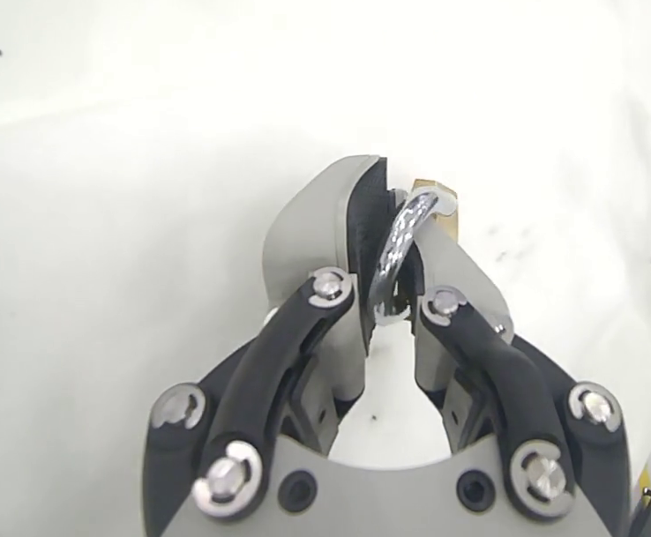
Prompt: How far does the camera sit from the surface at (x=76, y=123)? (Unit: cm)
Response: About 10.8 cm.

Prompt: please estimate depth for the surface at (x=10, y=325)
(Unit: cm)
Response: The surface at (x=10, y=325) sits about 10.7 cm away.

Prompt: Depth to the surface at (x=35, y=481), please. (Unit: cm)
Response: 11.3 cm from the camera.

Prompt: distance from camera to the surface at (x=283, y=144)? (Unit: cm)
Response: Its depth is about 13.5 cm.

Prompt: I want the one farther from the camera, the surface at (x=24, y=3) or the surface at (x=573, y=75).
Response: I think the surface at (x=573, y=75).

